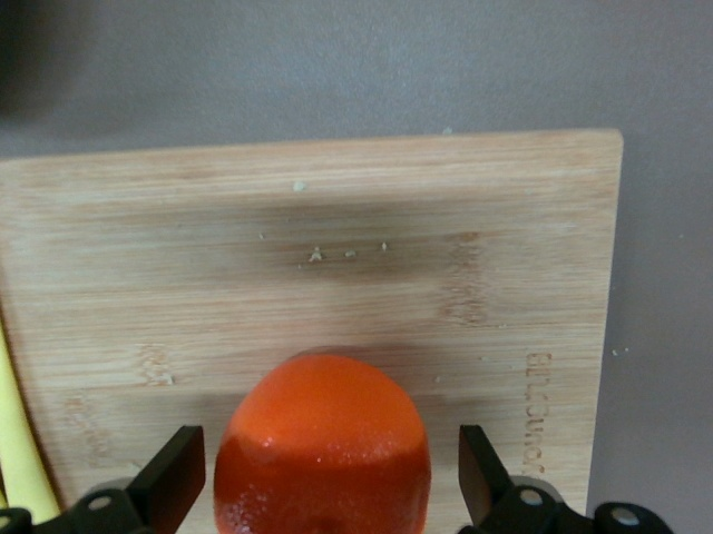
The depth of point [160, 22] is fifteen centimetres.
Judging by eye, the orange at [323, 445] is twelve centimetres from the camera.
Measured from the camera, point [68, 405] is seventeen centimetres away.
Relative to the camera, point [81, 391] sits at a depth of seventeen centimetres.
The depth of point [601, 56] is sixteen centimetres.
A string stretched from the orange at [323, 445] to point [283, 218] would measure eight centimetres.
The picture puts point [524, 307] at a depth of sixteen centimetres.
